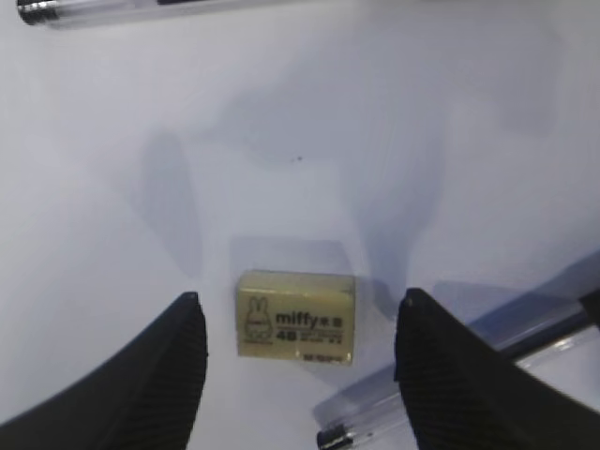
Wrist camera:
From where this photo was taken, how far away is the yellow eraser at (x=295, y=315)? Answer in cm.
The yellow eraser at (x=295, y=315) sits about 12.3 cm away.
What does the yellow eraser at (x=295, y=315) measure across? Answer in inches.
About 1.3 in, judging by the image.
